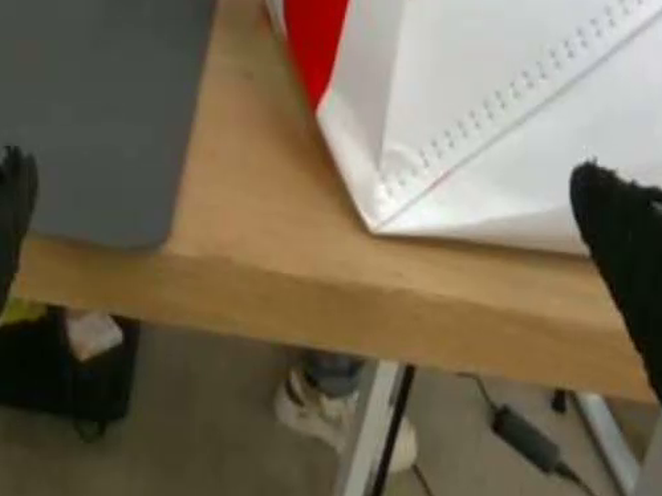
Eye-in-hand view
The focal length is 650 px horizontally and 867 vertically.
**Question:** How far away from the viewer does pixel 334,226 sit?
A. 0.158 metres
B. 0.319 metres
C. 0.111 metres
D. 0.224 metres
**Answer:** D.

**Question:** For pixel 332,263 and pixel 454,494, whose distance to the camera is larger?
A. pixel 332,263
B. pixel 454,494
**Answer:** B.

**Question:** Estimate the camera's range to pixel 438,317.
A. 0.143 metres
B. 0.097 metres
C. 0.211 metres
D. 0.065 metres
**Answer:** C.

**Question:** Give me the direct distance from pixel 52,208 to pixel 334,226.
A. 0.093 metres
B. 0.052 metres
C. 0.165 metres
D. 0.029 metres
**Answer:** A.

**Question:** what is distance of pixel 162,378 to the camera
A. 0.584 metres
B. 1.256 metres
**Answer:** B.

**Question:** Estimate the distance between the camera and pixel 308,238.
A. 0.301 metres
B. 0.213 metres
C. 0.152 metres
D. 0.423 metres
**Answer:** B.

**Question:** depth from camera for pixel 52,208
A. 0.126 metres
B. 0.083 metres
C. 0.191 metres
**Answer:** C.

